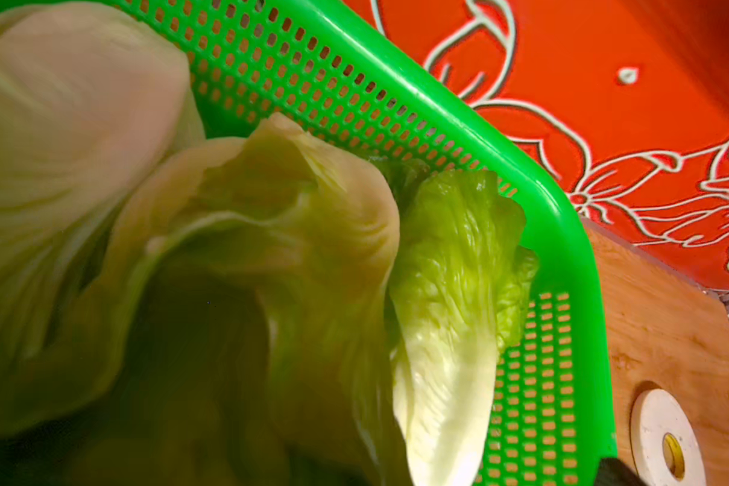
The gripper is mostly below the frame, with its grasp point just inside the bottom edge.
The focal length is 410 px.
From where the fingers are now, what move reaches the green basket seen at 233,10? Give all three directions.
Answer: 8.8 cm to the left / 9.6 cm up / 17.1 cm forward
